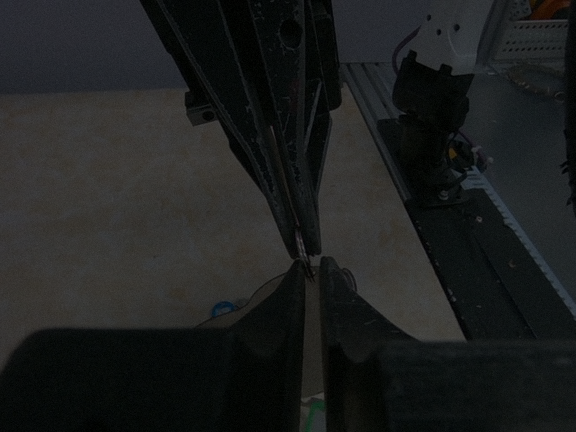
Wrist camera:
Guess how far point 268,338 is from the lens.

7.5 cm.

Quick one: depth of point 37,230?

46.3 cm.

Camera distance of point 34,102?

65.8 cm.

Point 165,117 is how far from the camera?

63.0 cm.

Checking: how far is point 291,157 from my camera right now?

14.3 cm.

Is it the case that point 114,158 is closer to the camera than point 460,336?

No.

